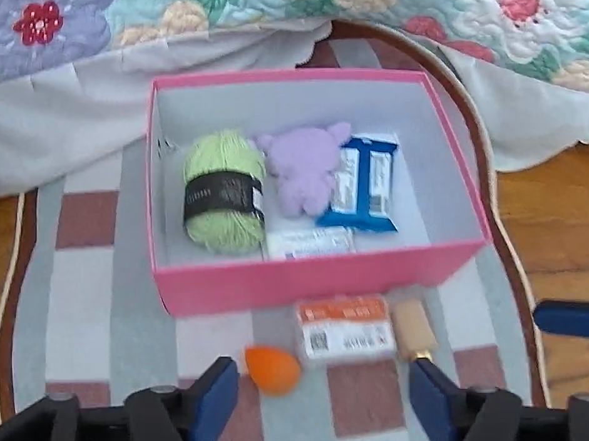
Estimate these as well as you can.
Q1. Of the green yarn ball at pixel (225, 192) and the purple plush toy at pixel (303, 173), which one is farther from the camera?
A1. Farther: the purple plush toy

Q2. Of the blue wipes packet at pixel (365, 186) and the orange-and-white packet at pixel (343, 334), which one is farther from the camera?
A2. Farther: the blue wipes packet

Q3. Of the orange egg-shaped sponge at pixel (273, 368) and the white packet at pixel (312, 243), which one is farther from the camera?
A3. Farther: the white packet

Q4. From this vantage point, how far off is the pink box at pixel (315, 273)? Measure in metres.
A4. About 0.373 metres.

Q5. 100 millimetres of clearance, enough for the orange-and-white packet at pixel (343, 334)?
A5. Yes

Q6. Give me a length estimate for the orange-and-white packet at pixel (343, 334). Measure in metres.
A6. Estimated 0.084 metres.

